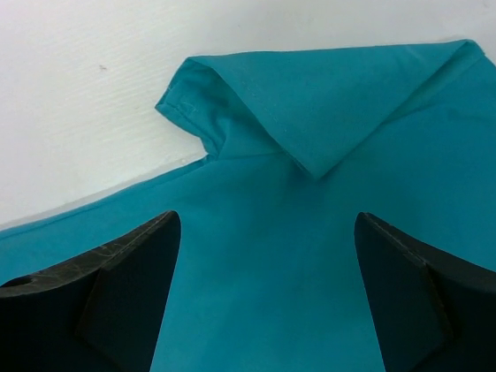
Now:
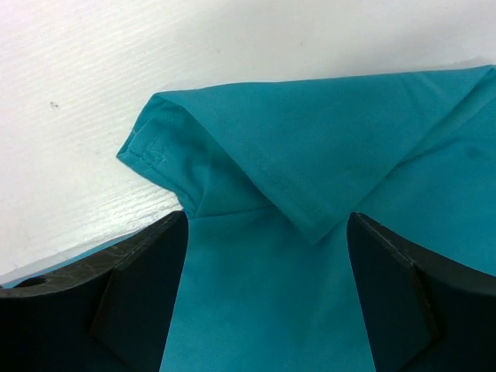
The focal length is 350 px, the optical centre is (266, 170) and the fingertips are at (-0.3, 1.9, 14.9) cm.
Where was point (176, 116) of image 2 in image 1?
[204, 77]
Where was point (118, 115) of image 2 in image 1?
[155, 76]
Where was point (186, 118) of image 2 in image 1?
[213, 78]
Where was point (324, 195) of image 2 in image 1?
[325, 143]
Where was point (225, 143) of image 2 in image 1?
[245, 98]
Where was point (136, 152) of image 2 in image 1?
[171, 103]
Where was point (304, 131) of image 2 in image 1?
[310, 91]
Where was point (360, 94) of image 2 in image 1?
[357, 61]
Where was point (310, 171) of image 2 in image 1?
[314, 123]
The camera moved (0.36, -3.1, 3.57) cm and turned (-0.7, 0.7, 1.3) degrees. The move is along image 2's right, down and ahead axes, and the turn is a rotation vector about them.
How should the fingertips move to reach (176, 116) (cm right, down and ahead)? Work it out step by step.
Match in image 1: (204, 77)
Lens distortion: small
Without the rotation = (204, 77) rotated by (0.7, -0.7, -1.3) degrees = (197, 74)
Disparity in y = 74 - 116 = -42 px
Pixels from centre = 74 - 170 = -96 px
Depth = (focal length * move down - pixels from centre * move ahead) / disparity = (350 * (-3.1) - (-96) * 3.57) / (-42) = (-1085 - (-342.72)) / (-42) = -742.28 / (-42) = 17.7 cm
Right of the camera = (x - centre x) * depth / focal length = (176 - 266) * 17.7 / 350 = -4.6 cm
Down from the camera = (y - centre y) * depth / focal length = (116 - 170) * 17.7 / 350 = -2.7 cm
From the fingertips = (right, down, depth) - fingertips = (-4.6, -2.7, 17.7) - (-0.3, 1.9, 14.9) = (-4.3, -4.6, 2.8) cm
Would the fingertips close on that exact spot? no
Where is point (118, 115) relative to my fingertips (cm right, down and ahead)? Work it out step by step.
Match in image 1: (155, 76)
Lens distortion: small
Without the rotation = (155, 76) rotated by (0.7, -0.7, -1.3) degrees = (148, 74)
Disparity in y = 74 - 115 = -41 px
Pixels from centre = 74 - 170 = -96 px
Depth = (focal length * move down - pixels from centre * move ahead) / disparity = (350 * (-3.1) - (-96) * 3.57) / (-41) = (-1085 - (-342.72)) / (-41) = -742.28 / (-41) = 18.1 cm
Right of the camera = (x - centre x) * depth / focal length = (118 - 266) * 18.1 / 350 = -7.7 cm
Down from the camera = (y - centre y) * depth / focal length = (115 - 170) * 18.1 / 350 = -2.8 cm
From the fingertips = (right, down, depth) - fingertips = (-7.7, -2.8, 18.1) - (-0.3, 1.9, 14.9) = (-7.4, -4.7, 3.2) cm
Would the fingertips close on that exact spot? no
